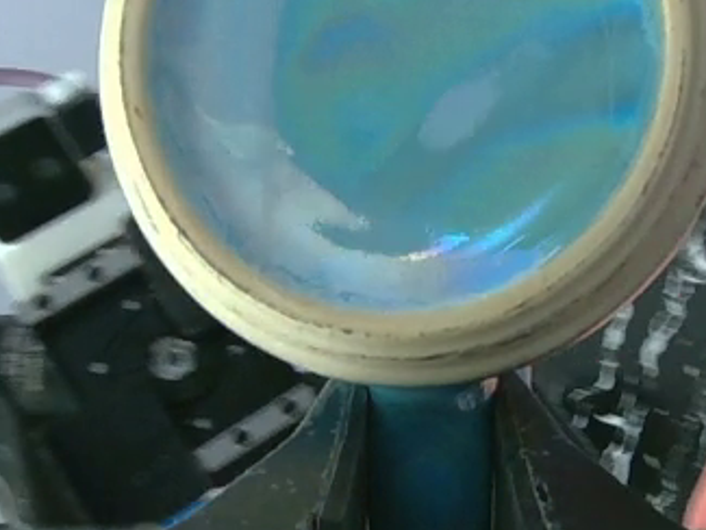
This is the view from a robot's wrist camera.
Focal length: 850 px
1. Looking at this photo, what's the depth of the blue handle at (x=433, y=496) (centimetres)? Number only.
11.4
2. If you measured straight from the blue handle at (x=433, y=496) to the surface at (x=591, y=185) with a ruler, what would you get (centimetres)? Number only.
4.8
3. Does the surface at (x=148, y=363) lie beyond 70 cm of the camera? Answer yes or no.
no
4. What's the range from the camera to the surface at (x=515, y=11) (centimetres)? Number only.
9.6
